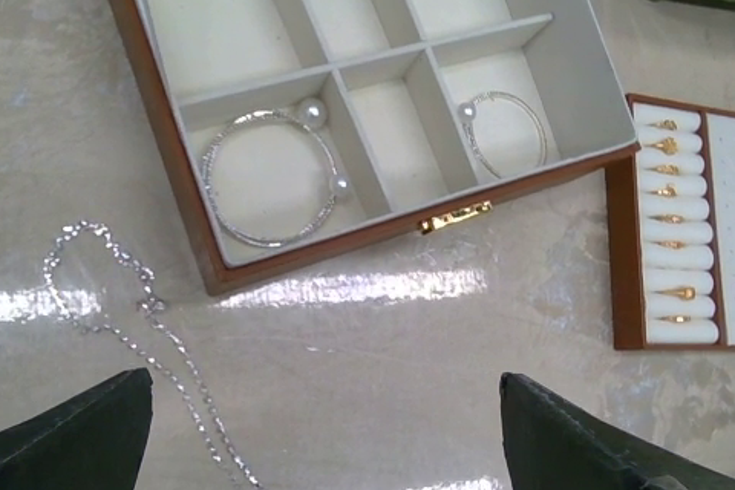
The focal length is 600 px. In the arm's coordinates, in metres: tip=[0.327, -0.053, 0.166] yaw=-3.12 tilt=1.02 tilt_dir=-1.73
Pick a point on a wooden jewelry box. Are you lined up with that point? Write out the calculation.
Wooden jewelry box: pixel (721, 210)
Spot straight below the gripper: (248, 378)
Offset right in the picture ≈ 0.287 m
Offset up in the picture ≈ 0.103 m
Picture right, in the arm's axes = (cos(yaw), sin(yaw)) = (cos(-3.12), sin(-3.12)) = (-1.000, -0.022)
Picture up, in the arm's axes = (-sin(yaw), cos(yaw)) = (0.022, -1.000)
Move = offset right × picture right + offset up × picture up = 0.287 × (-1.000, -0.022) + 0.103 × (0.022, -1.000) = (-0.285, -0.109) m
Goal = tip + move = (0.327, -0.053) + (-0.285, -0.109) = (0.042, -0.162) m
Length of the move = √((-0.285)² + (-0.109)²) = 0.305 m
Lined up (within 0.02 m)? 0.305 ≥ 0.02, so no
